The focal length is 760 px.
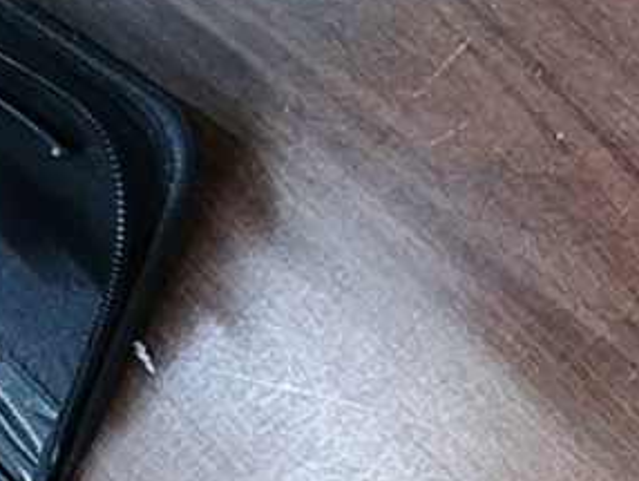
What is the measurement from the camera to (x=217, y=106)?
16.9 centimetres

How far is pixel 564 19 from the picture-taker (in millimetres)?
140

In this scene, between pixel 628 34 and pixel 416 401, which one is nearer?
pixel 628 34

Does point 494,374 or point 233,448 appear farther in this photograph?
point 233,448

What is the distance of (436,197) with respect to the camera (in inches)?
6.01

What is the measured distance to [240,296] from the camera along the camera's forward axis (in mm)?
171

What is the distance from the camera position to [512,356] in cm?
14.9

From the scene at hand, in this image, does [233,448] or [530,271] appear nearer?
[530,271]

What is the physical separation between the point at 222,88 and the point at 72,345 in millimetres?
72

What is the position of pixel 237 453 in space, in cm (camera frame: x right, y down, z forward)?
(-1.9, 5.0, 17.4)

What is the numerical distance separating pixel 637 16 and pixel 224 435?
0.424ft

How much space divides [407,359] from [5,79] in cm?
11.7

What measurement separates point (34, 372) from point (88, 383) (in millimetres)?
17

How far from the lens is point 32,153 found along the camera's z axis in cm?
17.4

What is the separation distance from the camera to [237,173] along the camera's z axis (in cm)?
16.8

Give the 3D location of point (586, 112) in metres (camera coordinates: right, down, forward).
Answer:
(0.052, -0.024, 0.140)

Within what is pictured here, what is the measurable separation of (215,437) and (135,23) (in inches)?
4.01

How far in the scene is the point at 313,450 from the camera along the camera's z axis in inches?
6.58

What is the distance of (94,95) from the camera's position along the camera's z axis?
167 mm

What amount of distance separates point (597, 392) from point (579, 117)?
0.054m

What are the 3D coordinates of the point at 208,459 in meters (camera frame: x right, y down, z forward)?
(-0.026, 0.053, 0.178)
